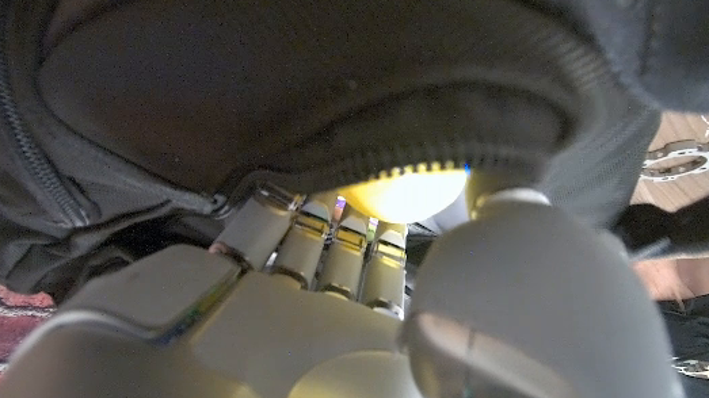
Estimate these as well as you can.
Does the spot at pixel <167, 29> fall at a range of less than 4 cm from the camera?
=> nope
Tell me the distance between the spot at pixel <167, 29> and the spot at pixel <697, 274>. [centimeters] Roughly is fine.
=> around 122 cm
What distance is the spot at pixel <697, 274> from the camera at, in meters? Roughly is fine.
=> around 0.78 m
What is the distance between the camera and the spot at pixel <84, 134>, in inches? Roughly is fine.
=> around 4 in
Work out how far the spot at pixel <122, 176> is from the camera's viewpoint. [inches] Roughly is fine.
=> around 4 in
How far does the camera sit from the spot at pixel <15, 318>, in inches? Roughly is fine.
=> around 17 in
